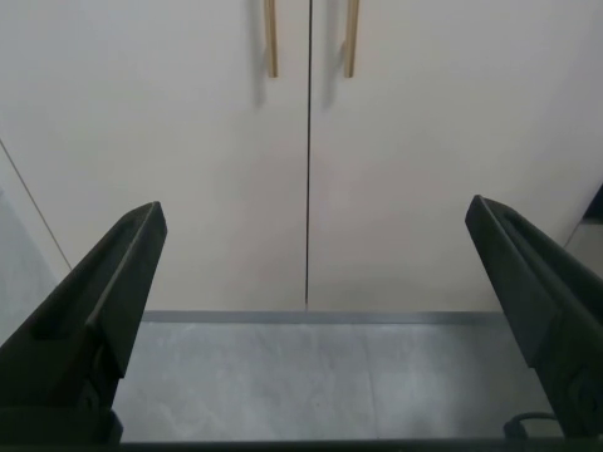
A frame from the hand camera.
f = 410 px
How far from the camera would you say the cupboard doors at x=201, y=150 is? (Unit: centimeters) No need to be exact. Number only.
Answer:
50
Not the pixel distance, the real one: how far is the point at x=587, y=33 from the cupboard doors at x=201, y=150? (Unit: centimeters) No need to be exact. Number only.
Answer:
44
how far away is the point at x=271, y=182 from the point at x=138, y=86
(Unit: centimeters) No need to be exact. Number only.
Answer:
20
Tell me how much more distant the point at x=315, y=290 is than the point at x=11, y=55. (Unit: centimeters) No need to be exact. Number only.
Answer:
27
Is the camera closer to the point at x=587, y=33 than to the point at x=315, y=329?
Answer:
yes
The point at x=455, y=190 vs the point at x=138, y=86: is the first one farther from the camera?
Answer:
yes
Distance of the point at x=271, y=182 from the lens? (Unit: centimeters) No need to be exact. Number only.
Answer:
53
